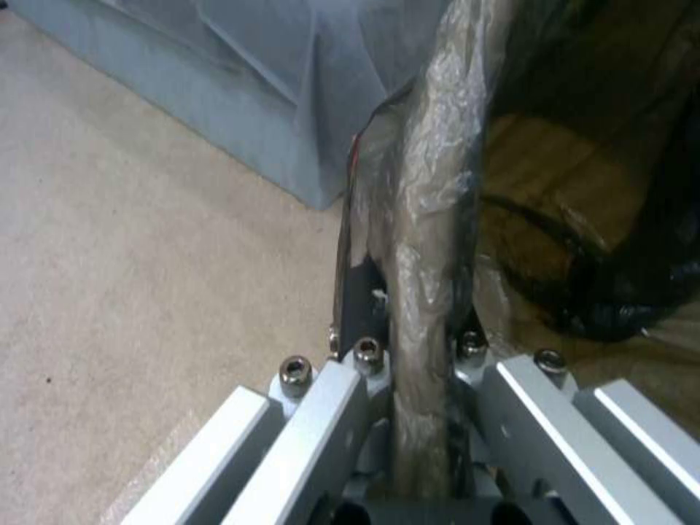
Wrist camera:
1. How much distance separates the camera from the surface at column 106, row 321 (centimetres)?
Around 53.5 centimetres.
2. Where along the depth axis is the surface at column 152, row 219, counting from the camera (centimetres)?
I'd say 65.7 centimetres.
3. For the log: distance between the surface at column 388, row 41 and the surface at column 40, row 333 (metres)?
Just about 0.603 metres.
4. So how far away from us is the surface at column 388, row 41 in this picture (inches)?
Estimated at 20.7 inches.
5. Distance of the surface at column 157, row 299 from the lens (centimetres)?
The surface at column 157, row 299 sits about 55.8 centimetres away.
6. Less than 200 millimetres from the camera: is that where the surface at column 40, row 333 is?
No.
